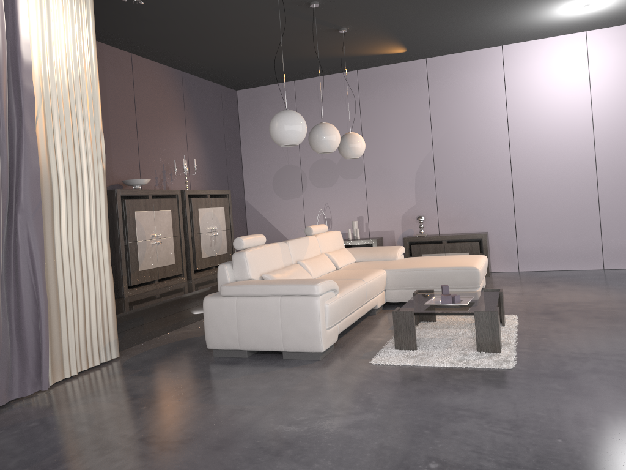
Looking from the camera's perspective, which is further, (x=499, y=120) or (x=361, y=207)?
(x=361, y=207)

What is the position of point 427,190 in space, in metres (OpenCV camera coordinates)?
(1.59, -0.25, 7.57)

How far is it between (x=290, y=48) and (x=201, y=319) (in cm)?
338

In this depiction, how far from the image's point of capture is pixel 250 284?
153 inches

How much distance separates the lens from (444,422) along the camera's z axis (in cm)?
252

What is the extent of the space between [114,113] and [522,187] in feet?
16.9

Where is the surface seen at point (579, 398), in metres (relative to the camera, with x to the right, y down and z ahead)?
(1.32, 0.95, 2.69)

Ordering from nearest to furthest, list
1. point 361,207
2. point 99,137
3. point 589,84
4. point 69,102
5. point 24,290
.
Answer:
point 24,290
point 69,102
point 99,137
point 589,84
point 361,207

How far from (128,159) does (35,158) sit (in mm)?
2774

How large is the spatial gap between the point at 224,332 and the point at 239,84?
5123 mm

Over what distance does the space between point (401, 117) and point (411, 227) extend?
5.14ft

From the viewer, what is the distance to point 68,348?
370 centimetres

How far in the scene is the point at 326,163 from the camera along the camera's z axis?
810 centimetres

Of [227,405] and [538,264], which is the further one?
[538,264]

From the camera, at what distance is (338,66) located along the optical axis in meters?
7.60

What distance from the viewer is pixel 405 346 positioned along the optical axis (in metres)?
3.75

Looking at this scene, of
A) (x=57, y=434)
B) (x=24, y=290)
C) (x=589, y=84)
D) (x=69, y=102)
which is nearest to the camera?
(x=57, y=434)

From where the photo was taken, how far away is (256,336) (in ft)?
12.6

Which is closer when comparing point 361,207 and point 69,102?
point 69,102

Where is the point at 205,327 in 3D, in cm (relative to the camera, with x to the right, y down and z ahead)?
(-80, 88, 400)

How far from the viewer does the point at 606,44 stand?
6720mm

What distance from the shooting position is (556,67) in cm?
693

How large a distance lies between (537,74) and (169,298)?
210 inches
